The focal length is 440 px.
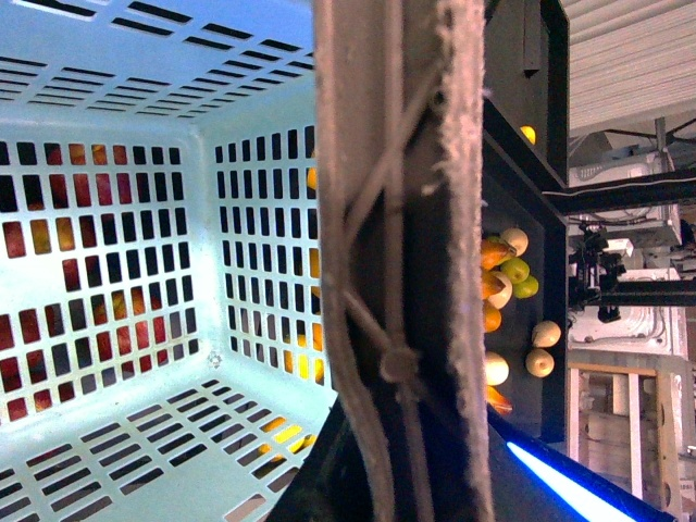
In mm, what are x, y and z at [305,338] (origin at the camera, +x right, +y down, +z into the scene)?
(-31, 53, 316)

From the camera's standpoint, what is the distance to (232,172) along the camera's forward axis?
329mm

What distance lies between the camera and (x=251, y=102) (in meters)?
0.28

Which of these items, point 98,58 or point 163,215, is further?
point 163,215

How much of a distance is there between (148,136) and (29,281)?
0.12m

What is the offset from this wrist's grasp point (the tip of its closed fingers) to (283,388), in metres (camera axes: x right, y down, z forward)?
(-0.059, 0.074, 0.235)

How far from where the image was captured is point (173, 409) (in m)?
0.33

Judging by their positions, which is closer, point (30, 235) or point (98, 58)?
point (98, 58)

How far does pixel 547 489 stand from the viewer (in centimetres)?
6.6

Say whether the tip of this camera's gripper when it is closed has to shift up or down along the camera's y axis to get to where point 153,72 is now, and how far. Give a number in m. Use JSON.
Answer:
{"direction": "up", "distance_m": 0.118}

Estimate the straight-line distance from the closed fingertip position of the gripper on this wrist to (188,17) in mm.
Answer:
149

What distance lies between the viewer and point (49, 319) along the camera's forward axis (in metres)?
0.28

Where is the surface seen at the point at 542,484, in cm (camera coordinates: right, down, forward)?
(3.0, 3.4, 6.7)

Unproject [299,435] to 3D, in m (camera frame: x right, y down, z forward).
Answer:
(-0.033, 0.116, 0.296)

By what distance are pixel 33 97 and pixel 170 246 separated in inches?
5.27

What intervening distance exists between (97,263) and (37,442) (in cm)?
12.2

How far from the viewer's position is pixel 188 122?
1.052 ft

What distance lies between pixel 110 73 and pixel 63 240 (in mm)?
128

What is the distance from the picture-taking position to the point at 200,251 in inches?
13.88

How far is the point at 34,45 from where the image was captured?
169 mm

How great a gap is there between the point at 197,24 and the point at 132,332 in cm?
23.4

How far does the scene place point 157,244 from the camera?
1.077 feet

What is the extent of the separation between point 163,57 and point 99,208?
0.461ft
